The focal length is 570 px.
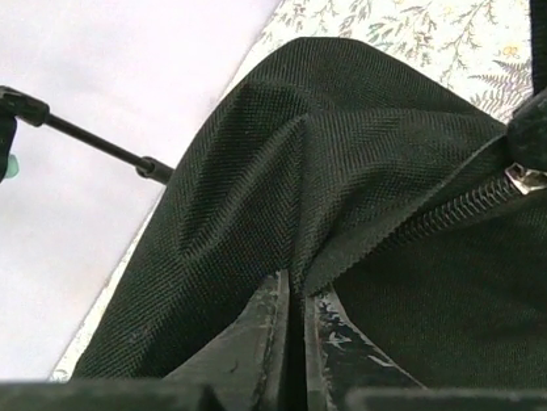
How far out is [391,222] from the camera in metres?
0.132

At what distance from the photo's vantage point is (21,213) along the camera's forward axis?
0.668 metres

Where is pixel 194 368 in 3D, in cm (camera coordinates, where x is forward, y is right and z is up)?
(8.6, -1.2, -2.5)

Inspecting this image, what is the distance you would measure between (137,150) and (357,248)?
0.637m

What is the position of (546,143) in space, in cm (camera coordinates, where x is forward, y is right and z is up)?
(12.0, 6.0, 1.3)

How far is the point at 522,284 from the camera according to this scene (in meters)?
0.168

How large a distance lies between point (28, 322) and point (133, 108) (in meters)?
0.305

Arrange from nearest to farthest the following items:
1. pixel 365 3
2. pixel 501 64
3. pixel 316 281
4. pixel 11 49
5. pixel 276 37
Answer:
pixel 316 281, pixel 501 64, pixel 11 49, pixel 365 3, pixel 276 37

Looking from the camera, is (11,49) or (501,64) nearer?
(501,64)

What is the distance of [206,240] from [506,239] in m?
0.086

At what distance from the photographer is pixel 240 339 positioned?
9.7 centimetres

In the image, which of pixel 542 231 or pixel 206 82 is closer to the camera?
pixel 542 231

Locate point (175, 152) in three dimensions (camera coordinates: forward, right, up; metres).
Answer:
(0.769, -0.131, 0.070)

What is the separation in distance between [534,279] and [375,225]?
0.067 meters

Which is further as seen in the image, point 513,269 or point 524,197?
point 513,269

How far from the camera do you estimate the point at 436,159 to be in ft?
0.463

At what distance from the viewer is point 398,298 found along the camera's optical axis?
15.7 centimetres

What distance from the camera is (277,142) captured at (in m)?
0.150

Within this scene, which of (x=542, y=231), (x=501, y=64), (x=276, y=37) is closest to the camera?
(x=542, y=231)

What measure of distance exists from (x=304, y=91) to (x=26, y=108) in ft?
1.124

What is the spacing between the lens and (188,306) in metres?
0.133

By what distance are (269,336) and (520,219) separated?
9.4cm

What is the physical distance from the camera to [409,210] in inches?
5.29
